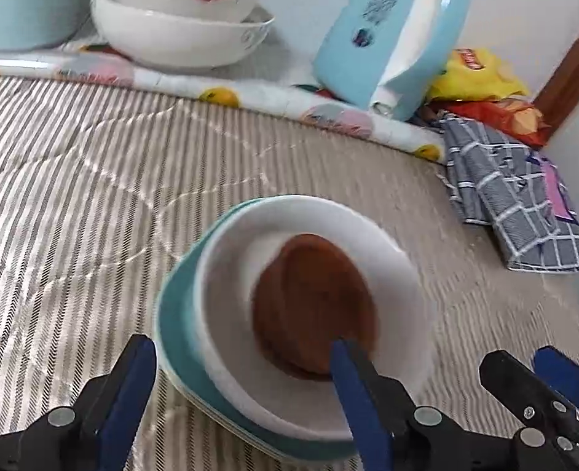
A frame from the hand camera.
> From the camera's point of view, how much farther is pixel (9, 203) than pixel (179, 358)? [metres]
0.052m.
> What depth does the camera see pixel (104, 438) at? [metres]
0.064m.
> Depth reading at pixel (50, 342)? [metres]
0.171m.
> From this vantage point, how far off is pixel (161, 88)? [metres]
0.314m.
> camera to pixel (18, 441) distance pls
[metres]
0.058m.
> How far is pixel (161, 88) from pixel (177, 451)? [metres]
0.295m.
> please estimate depth for pixel (177, 451)
[metres]
0.166m.
